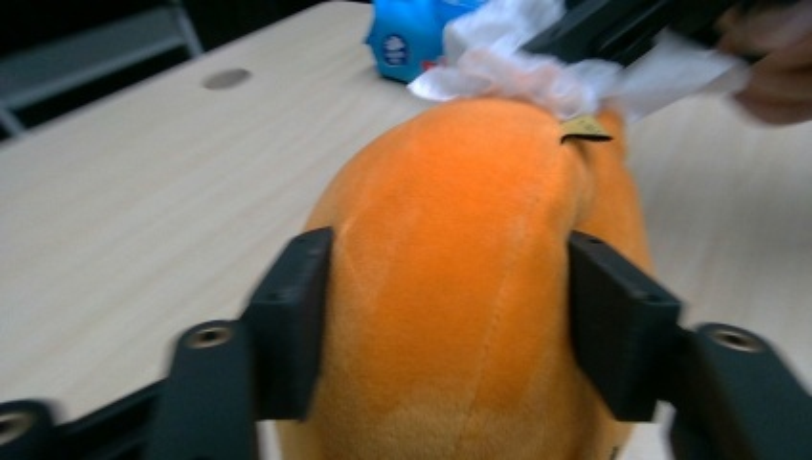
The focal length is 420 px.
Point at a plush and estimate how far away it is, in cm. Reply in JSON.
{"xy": [454, 204], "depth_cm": 8.5}
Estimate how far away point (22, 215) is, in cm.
29.9
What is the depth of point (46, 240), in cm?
27.6
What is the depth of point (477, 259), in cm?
8.0
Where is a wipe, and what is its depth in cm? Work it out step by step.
Pixel: (485, 69)
Edges: (443, 43), (743, 84)
Size in the image = sqrt((743 - 443)^2 + (84 - 43)^2) = 303 px
Actual size: about 9.3 cm
Depth = focal length * actual size / size in the image = 420 * 9.3 / 303 = 12.9 cm
